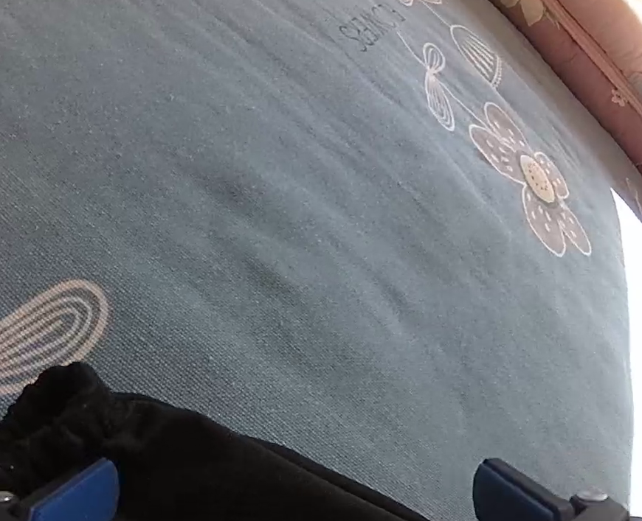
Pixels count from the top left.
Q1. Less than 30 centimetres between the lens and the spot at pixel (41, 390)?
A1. yes

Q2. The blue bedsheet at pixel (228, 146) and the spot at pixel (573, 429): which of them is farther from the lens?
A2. The spot at pixel (573, 429) lies farther out.

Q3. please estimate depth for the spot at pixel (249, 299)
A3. Maybe 23.5 centimetres.

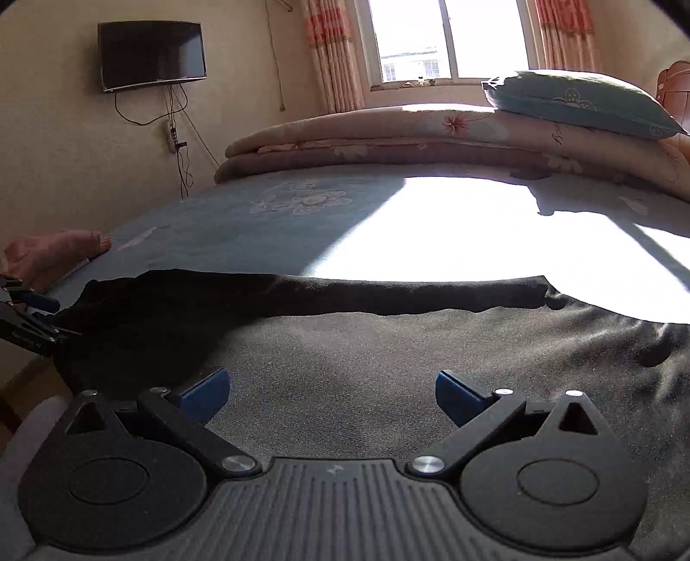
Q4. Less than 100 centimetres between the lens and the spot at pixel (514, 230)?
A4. yes

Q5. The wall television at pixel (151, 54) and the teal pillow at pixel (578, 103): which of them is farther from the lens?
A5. The wall television lies farther out.

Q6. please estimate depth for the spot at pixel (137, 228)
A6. Maybe 80.6 centimetres.

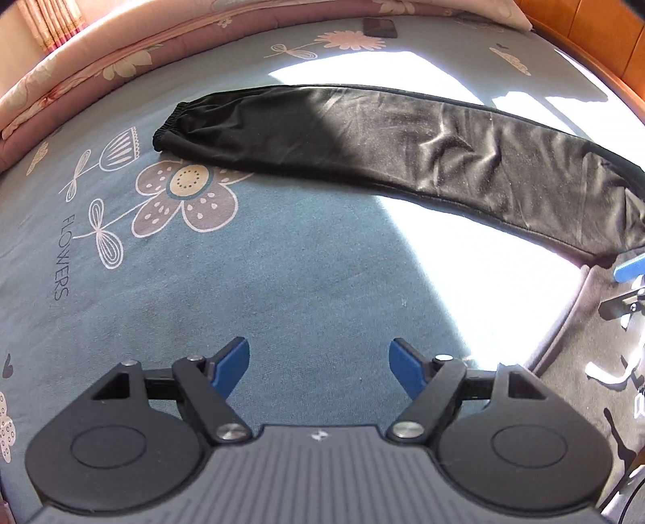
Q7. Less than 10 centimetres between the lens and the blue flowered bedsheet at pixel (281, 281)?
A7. no

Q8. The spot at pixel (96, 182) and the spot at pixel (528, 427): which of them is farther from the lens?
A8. The spot at pixel (96, 182) lies farther out.

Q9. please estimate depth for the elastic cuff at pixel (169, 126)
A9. Maybe 36.0 centimetres.

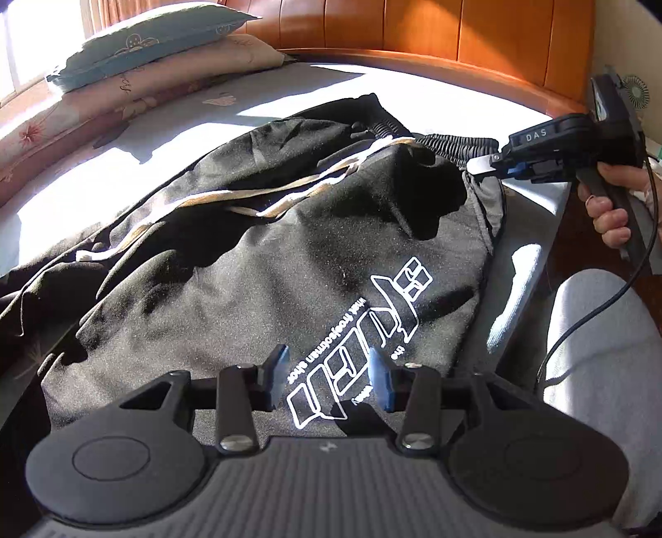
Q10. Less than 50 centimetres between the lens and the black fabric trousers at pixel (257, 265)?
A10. yes

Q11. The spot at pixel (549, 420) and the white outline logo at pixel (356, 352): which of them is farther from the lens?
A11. The white outline logo at pixel (356, 352) lies farther out.

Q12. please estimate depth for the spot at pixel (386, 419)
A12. Maybe 16.4 centimetres.

